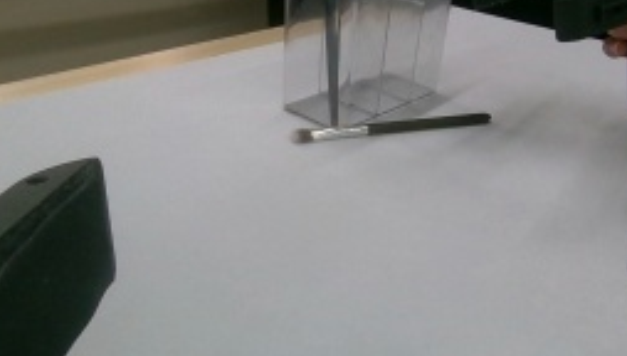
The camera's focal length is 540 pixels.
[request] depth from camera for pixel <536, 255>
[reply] Depth: 26.2 cm.
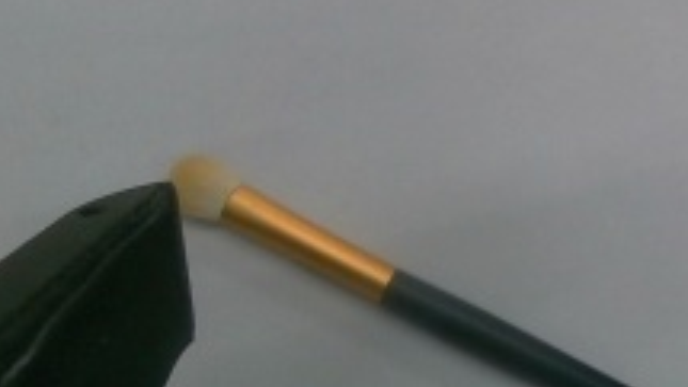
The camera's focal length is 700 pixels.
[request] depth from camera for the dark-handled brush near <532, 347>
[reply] Depth: 13.0 cm.
